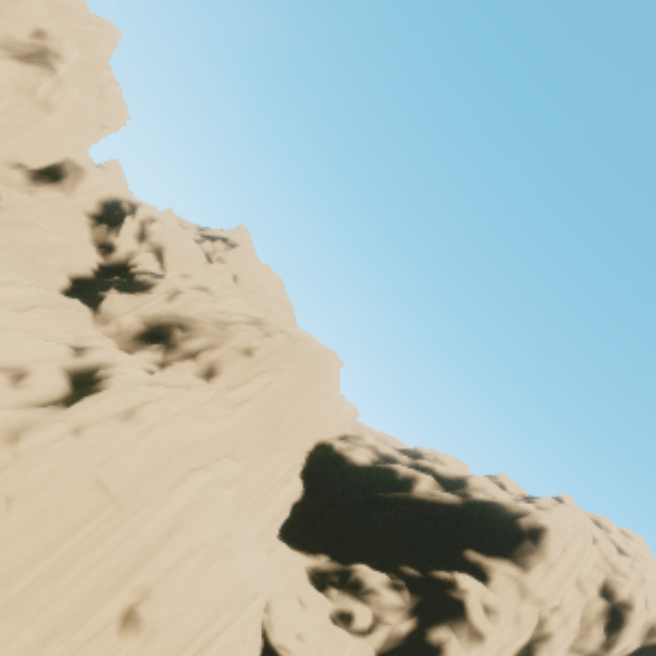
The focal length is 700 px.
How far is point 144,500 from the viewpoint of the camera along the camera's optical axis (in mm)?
24871

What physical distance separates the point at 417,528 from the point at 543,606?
8306 mm

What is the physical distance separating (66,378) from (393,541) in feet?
62.4

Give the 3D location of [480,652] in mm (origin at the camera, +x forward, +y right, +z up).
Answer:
(34581, 8020, -16903)

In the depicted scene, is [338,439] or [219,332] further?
[338,439]

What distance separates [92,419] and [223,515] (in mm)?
6223

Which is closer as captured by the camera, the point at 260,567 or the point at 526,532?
the point at 260,567

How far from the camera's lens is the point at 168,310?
1511 inches

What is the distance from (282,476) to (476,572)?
37.9 feet

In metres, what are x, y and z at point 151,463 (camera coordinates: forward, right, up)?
(26.11, -6.02, -4.89)

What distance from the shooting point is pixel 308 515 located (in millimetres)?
39685

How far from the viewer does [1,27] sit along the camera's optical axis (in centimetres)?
3903

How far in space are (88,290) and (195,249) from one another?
31.6 ft

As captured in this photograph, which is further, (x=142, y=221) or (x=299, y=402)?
(x=142, y=221)

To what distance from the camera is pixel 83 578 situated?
23100 mm

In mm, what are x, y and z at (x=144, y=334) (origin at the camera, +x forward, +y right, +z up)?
(36144, -8533, -433)

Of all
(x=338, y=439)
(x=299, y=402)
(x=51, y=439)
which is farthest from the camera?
(x=338, y=439)

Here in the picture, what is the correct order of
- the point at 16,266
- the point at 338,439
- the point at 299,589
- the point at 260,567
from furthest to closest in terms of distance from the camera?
the point at 338,439 > the point at 16,266 > the point at 299,589 > the point at 260,567

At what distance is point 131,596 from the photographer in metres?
23.8

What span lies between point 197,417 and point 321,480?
14455mm

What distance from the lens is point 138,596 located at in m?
23.9

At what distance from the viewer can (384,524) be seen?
39.1m

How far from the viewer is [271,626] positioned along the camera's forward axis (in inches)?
1155
